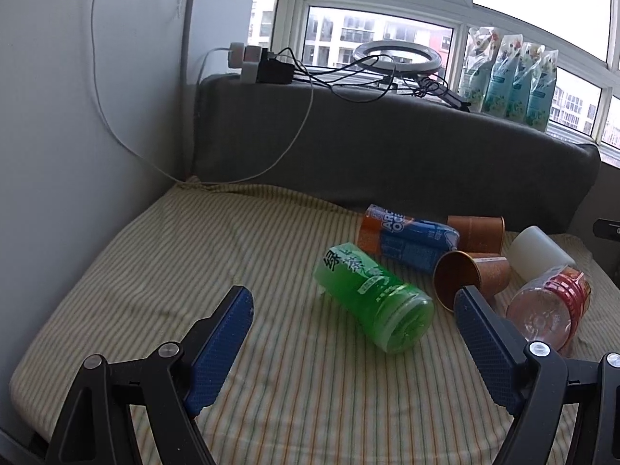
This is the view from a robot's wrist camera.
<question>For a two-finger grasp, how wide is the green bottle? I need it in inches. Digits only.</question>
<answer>2.1</answer>
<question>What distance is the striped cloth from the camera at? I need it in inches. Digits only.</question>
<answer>7.5</answer>
